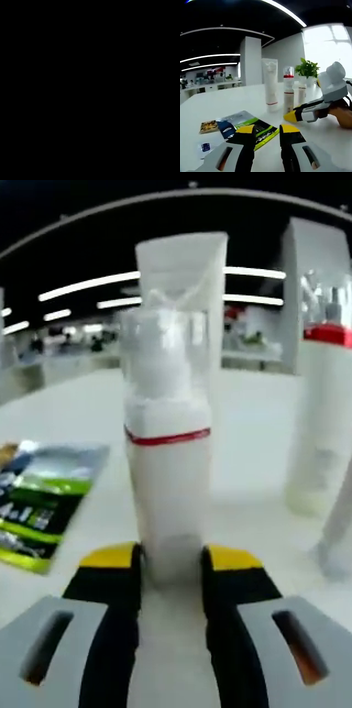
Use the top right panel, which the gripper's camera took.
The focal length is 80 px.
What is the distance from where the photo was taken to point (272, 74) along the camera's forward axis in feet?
0.817

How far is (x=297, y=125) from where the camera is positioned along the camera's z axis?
0.172 m

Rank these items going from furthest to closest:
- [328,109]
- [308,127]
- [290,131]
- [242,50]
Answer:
[242,50] > [308,127] > [328,109] > [290,131]

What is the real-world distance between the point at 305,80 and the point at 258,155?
0.936 m

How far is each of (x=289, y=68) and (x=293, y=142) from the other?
11.53 inches

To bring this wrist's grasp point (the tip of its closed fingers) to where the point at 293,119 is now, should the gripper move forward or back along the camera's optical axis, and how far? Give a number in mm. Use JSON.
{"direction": "forward", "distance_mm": 52}

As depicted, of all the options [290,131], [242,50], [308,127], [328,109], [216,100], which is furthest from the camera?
[242,50]

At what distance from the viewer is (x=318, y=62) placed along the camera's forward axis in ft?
6.208

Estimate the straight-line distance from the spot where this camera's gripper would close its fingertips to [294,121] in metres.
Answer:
0.094

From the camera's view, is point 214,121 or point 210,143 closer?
point 210,143

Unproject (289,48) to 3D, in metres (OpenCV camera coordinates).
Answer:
(0.906, -1.489, 2.654)

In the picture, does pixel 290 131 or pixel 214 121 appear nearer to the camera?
pixel 290 131

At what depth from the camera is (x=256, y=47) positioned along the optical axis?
9.281ft

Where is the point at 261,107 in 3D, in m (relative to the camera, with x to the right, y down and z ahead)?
(-0.019, 0.090, 0.307)

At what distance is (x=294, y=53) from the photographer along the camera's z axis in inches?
98.04

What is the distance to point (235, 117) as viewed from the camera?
0.214m

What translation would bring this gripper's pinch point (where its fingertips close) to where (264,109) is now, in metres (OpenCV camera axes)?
(-0.004, 0.034, 0.167)

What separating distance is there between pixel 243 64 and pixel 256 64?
0.519 metres

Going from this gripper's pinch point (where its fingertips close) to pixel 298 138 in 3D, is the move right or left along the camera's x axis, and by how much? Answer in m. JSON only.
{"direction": "right", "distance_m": 0.040}

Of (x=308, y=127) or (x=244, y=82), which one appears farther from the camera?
(x=244, y=82)

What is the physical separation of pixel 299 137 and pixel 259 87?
810 mm

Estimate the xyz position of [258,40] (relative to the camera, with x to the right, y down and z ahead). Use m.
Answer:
(-0.327, -1.986, 2.835)

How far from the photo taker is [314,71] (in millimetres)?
817

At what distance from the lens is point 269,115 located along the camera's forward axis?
0.238 meters

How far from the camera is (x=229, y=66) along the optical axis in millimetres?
4673

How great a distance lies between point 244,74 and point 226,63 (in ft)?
9.651

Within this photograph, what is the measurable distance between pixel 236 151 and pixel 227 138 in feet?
0.371
